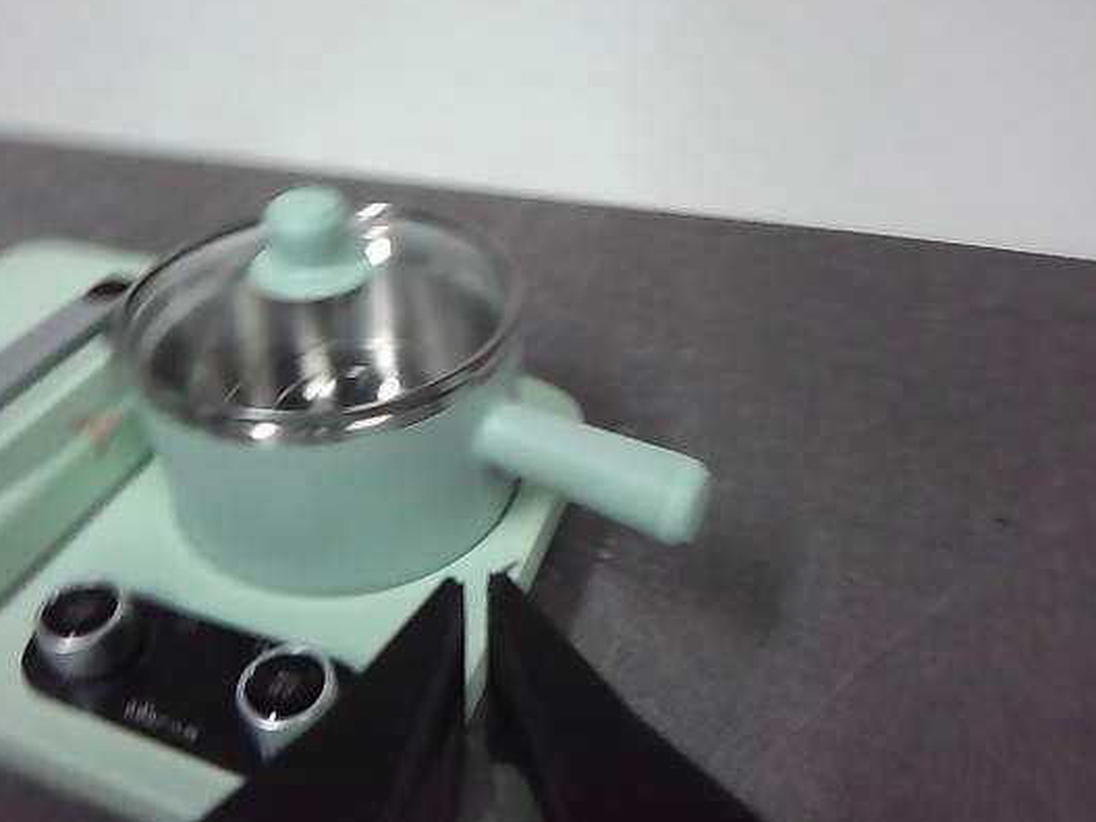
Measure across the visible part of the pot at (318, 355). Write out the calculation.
True span: about 16.8 cm
Edges: (281, 588), (367, 206)
Span in pixels = sqrt((367 - 281)^2 + (588 - 206)^2) = 392 px
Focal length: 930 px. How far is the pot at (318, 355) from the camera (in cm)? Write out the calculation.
Distance = focal length * true span / span in pixels = 930 * 16.8 / 392 = 39.9 cm
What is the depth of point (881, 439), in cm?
51.3
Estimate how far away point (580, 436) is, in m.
0.339
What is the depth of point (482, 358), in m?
0.338
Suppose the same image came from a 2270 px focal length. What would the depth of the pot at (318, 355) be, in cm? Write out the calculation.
Distance = focal length * true span / span in pixels = 2270 * 16.8 / 392 = 97.3 cm
